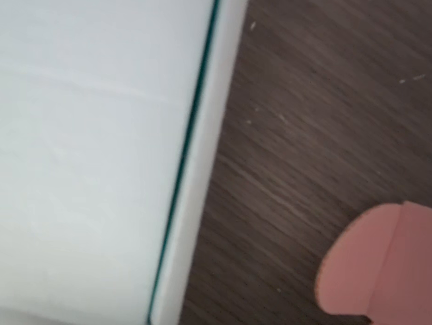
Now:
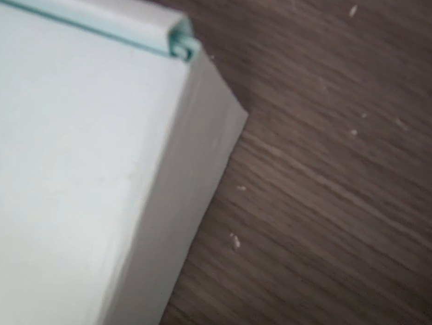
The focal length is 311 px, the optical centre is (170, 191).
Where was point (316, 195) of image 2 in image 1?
[218, 171]
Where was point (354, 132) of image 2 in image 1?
[249, 122]
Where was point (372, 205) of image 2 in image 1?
[260, 181]
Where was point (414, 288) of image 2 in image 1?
[286, 248]
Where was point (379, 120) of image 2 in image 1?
[268, 114]
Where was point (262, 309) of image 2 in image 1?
hidden
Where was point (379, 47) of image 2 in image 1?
[270, 56]
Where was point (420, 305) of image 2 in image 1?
[290, 261]
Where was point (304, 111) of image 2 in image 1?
hidden
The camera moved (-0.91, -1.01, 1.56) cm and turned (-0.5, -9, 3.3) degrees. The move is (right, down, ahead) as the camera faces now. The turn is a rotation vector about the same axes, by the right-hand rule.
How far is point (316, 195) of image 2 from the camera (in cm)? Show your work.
Same point in image 1: (218, 171)
Lens distortion: small
Corrected for the turn = (218, 171) rotated by (0.5, 9, -3.3) degrees = (268, 163)
Shift in x = 268 − 316 = -48 px
Pixels from centre = 268 − 170 = 98 px
Depth = (focal length × move right − pixels from centre × move ahead) / shift = (311 × (-0.91) − 98 × 1.56) / (-48) = (-283.01 − 152.88) / (-48) = -435.89 / (-48) = 9.1 cm
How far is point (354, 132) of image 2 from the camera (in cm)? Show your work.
Same point in image 1: (249, 122)
Lens distortion: small, but non-square pixels can throw off triangulation
Estimated depth ≈ 8.9 cm
